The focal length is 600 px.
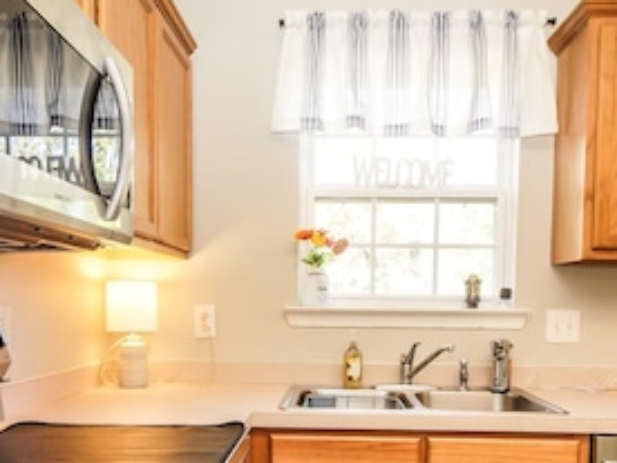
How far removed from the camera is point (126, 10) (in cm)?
171

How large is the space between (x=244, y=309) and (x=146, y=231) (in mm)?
638

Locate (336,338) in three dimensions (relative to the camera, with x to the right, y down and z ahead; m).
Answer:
(0.11, 0.41, 2.23)

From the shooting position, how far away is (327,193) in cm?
236

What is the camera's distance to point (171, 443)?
129cm

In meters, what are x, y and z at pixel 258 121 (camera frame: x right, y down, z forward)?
(-0.18, -0.39, 2.36)

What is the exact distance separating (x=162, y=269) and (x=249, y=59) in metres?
0.85

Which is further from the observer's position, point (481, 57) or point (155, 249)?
point (481, 57)

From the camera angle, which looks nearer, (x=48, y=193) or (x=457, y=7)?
(x=48, y=193)

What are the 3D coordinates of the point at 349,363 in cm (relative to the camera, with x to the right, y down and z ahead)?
(15, 49, 215)

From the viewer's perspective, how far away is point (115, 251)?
6.75ft

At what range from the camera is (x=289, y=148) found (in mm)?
2348

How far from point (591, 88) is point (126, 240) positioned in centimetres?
150

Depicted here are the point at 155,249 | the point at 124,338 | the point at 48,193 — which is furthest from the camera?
the point at 124,338

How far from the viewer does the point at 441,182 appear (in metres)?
2.34

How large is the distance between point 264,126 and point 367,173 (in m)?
0.42

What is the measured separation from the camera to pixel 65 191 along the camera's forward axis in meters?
1.10

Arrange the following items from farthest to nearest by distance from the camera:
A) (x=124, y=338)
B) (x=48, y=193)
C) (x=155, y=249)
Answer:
(x=124, y=338) > (x=155, y=249) > (x=48, y=193)

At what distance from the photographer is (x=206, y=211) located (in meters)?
2.34

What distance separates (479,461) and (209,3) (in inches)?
74.4

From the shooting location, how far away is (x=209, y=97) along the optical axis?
7.80 feet

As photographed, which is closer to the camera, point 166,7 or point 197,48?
point 166,7

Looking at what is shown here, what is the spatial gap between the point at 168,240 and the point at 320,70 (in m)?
0.85
